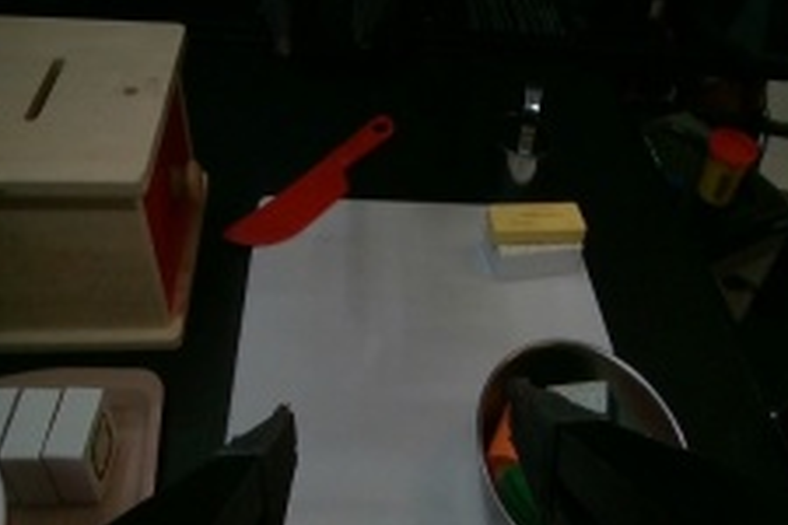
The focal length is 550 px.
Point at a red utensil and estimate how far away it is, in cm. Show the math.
Location: (309, 190)
Edges: (304, 173), (327, 204)
Size in the image = √((327 - 304)² + (204 - 173)²) = 39 px
True size ≈ 3.3 cm
Distance from the camera = focal length · true size / size in the image = 550 · 3.3 / 39 = 46.5 cm
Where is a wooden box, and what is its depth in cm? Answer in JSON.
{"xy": [68, 148], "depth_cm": 31.3}
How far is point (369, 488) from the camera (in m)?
0.326
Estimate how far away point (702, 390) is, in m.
0.384
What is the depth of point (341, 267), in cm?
42.5
